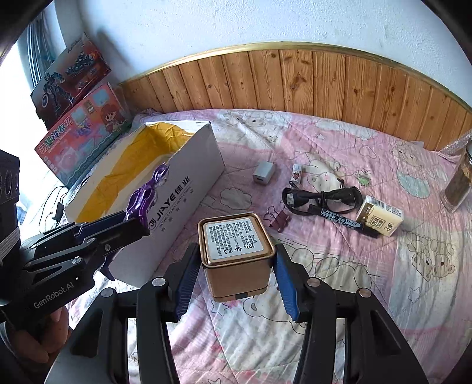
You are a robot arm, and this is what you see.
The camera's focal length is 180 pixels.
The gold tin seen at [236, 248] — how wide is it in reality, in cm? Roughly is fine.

5 centimeters

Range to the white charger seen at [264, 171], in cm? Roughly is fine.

35 centimeters

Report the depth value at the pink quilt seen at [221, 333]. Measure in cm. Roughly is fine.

20 centimeters

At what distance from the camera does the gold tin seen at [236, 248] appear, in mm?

112 millimeters

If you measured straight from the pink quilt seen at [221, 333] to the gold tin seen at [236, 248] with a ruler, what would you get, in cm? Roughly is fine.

18 centimeters

